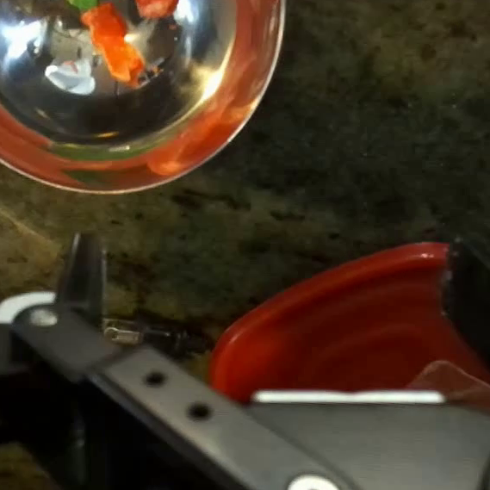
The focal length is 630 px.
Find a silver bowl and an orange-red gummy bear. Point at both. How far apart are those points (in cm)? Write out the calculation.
Silver bowl: at (98, 135), depth ≈ 26.7 cm
Orange-red gummy bear: at (102, 19), depth ≈ 25.2 cm
Offset across the image ≈ 4.5 cm
Depth offset = 26.7 - 25.2 = 1.5 cm
Distance = √(offset across the image² + depth offset²) = √(4.5² + 1.5²) = 4.7 cm
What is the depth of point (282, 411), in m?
0.09
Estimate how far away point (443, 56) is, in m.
0.26
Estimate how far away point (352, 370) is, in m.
0.32
